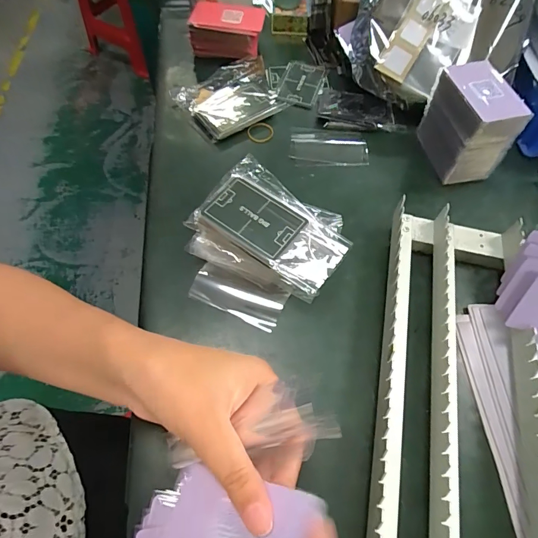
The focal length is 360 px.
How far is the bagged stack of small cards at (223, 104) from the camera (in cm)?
47.6
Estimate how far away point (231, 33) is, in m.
0.478
